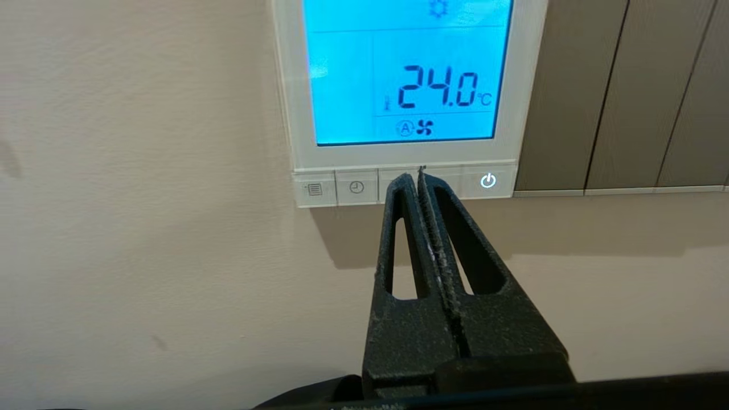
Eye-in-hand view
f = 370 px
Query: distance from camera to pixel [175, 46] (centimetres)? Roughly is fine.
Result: Roughly 13 cm from the viewpoint.
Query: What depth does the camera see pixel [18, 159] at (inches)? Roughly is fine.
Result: I'd say 6 in.
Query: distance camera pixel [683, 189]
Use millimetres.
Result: 147 mm, roughly.
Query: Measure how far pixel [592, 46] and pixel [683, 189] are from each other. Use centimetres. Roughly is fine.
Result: Somewhere around 7 cm.
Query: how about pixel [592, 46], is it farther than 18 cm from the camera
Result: no
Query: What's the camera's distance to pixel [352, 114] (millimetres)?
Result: I'd estimate 127 mm.
